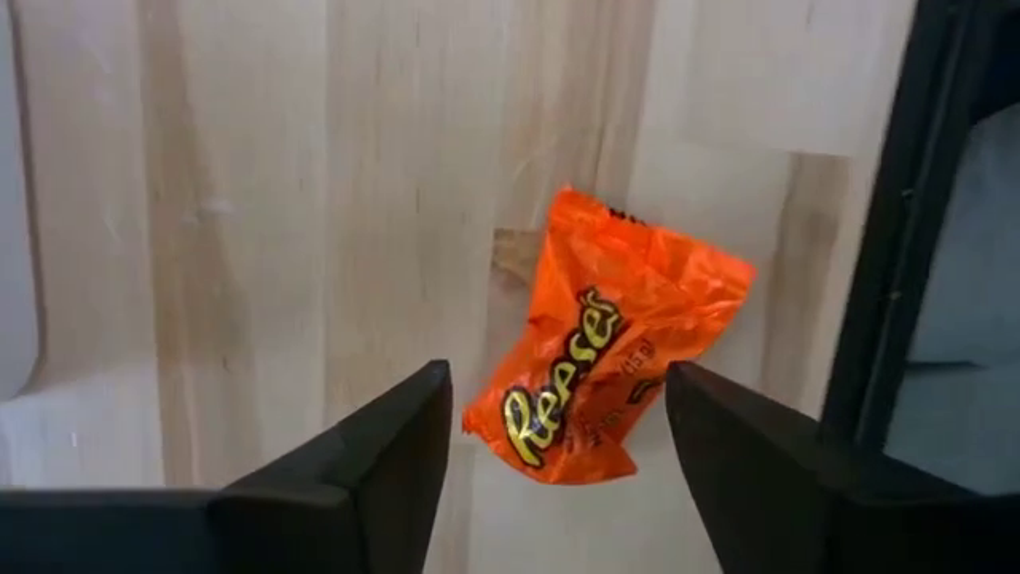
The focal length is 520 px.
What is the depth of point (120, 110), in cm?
12.9
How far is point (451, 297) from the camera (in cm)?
14.1
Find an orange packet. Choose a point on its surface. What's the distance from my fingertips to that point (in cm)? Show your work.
Where the fingertips would meet: pixel (562, 381), depth ≈ 11.0 cm
Orange packet: pixel (639, 294), depth ≈ 12.2 cm
Forward = object depth - fingertip depth = 12.2 - 11.0 = 1.2 cm
Right of the fingertips ≈ 1.9 cm
Down from the fingertips ≈ -1.8 cm
Straight-line distance = √(forward² + right² + down²) = √(1.2² + 1.9² + (-1.8)²) = 2.9 cm
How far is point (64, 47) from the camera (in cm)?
12.5
